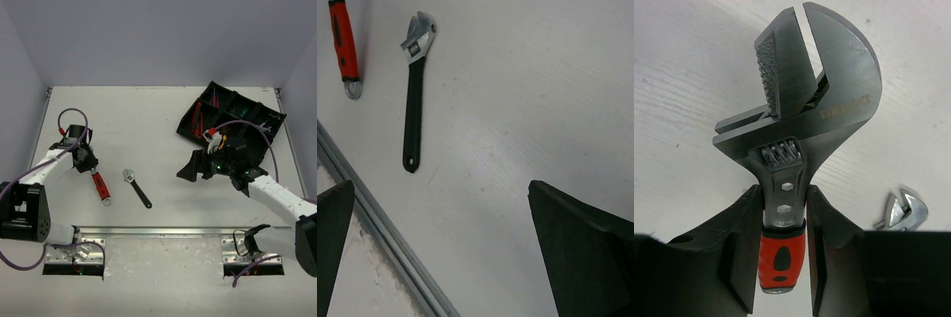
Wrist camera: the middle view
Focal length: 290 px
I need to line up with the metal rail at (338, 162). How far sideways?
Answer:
Left: 15.6 cm.
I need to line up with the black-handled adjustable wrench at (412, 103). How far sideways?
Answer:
Left: 3.3 cm.
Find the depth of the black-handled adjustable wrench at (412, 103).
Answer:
34.0 cm.
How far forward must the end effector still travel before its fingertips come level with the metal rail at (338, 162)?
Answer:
18.8 cm.
